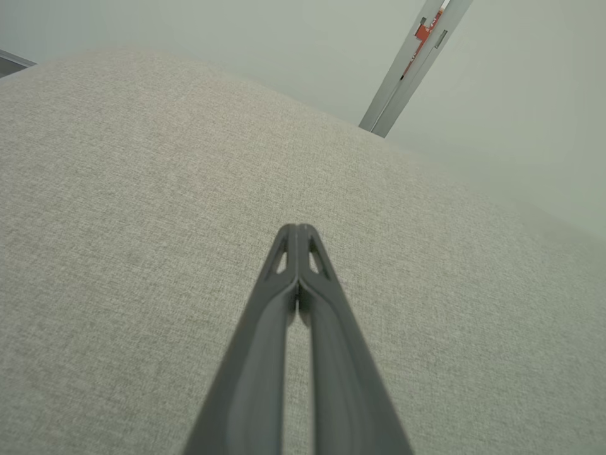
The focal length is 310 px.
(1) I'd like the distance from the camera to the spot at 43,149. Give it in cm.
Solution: 19.9 centimeters.
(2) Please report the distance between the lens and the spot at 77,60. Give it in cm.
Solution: 31.0 centimeters.
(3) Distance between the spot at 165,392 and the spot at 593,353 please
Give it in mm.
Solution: 337 millimeters.
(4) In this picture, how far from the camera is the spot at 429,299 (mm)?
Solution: 233 millimeters.
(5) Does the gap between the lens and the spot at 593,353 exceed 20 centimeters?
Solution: Yes.
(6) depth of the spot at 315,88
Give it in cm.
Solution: 69.9 centimeters.
